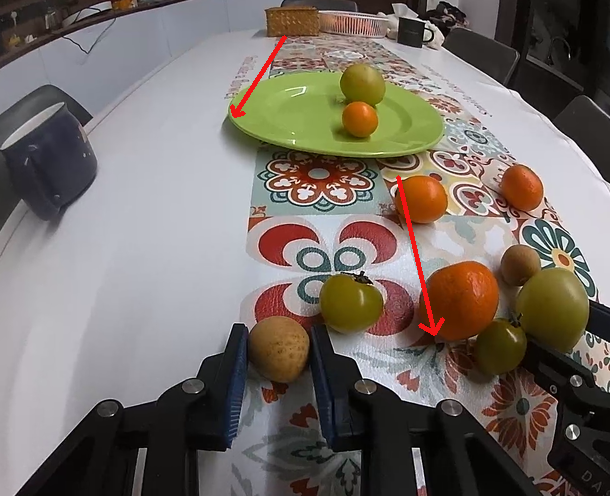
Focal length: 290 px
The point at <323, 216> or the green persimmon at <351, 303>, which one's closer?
The green persimmon at <351, 303>.
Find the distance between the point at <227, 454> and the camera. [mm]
95 mm.
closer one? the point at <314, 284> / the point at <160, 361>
The point at <160, 361>.
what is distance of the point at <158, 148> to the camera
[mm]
249 mm.
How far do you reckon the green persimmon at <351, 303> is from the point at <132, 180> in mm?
212 mm.
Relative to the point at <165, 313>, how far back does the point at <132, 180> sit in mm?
79 mm.
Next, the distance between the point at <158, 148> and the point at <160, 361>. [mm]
216 mm.
